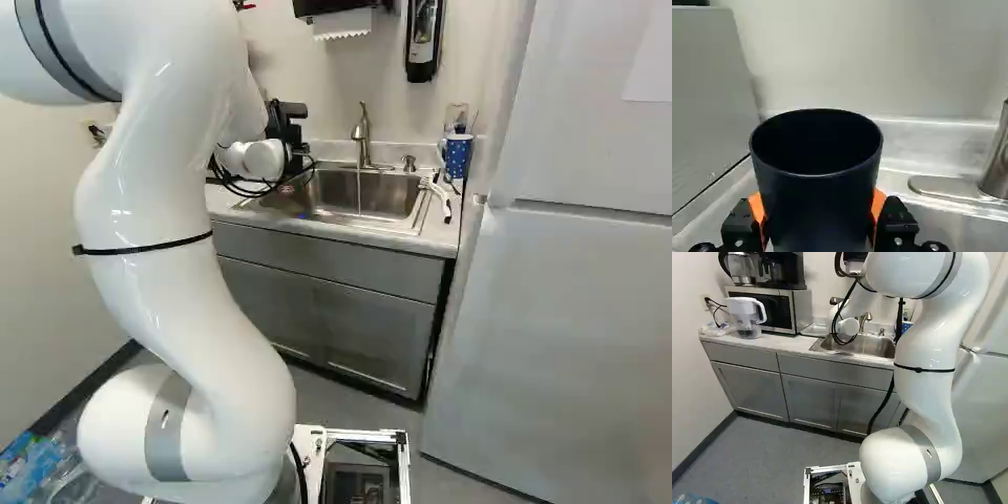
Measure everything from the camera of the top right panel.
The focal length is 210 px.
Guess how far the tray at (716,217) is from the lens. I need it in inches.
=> about 13.1 inches
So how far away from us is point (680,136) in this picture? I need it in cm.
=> about 31.2 centimeters
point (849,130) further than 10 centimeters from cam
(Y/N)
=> Y
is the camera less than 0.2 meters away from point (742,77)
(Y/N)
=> N
